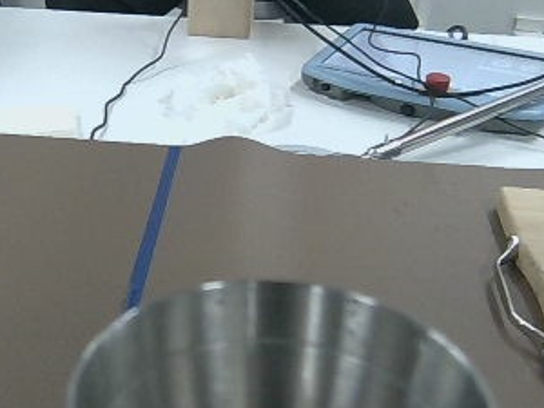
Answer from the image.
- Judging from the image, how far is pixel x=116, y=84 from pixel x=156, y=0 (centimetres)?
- I'd say 40.9 cm.
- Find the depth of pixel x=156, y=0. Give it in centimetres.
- Close to 141.2 cm.
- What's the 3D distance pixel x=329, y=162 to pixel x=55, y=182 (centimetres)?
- I'd say 21.2 cm.
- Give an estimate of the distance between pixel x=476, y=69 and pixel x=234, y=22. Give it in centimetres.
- ~35.5 cm
